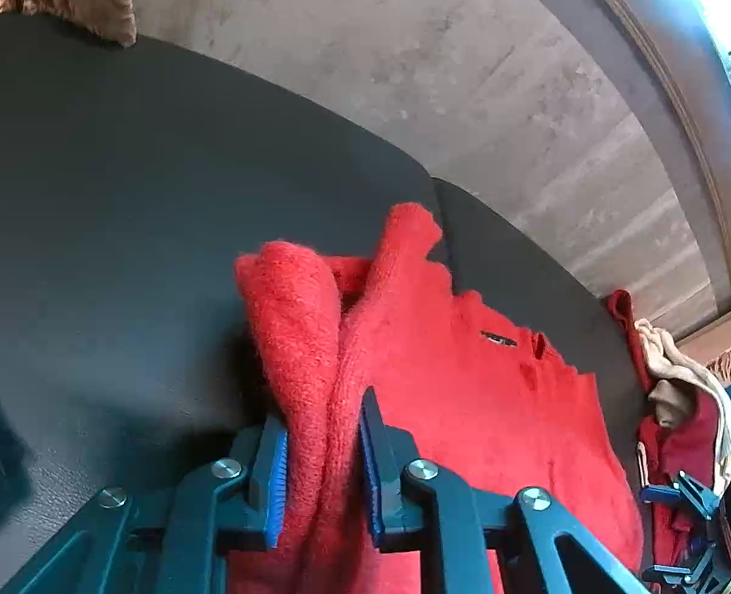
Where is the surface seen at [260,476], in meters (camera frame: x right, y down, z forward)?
(-0.023, 0.041, 0.076)

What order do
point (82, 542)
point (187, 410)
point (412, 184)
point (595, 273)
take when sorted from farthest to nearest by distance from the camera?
point (595, 273) → point (412, 184) → point (187, 410) → point (82, 542)

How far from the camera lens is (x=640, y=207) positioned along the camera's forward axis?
18.83 inches

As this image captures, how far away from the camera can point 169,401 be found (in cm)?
18.9

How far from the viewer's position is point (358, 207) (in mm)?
368

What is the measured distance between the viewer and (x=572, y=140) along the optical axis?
1.333ft

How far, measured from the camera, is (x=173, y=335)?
0.685 ft

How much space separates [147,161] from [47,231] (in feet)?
0.345

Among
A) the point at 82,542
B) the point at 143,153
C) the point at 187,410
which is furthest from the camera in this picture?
the point at 143,153

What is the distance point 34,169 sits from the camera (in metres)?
0.187

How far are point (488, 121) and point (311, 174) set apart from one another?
230mm

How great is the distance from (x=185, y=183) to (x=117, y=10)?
0.701 feet

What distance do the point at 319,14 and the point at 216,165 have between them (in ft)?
0.674

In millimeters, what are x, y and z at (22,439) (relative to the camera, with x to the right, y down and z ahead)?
(-177, 79, 123)

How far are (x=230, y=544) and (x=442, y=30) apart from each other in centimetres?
43.6

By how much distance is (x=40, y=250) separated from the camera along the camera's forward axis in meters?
0.174

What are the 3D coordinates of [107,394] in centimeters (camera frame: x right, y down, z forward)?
(-14.3, 5.7, 16.9)

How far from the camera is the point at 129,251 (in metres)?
0.214

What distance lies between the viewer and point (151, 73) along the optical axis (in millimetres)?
298

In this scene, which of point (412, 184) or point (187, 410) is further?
point (412, 184)

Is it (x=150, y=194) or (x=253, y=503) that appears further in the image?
(x=150, y=194)

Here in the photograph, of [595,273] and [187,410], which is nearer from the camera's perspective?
[187,410]

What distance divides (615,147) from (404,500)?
1.752 ft
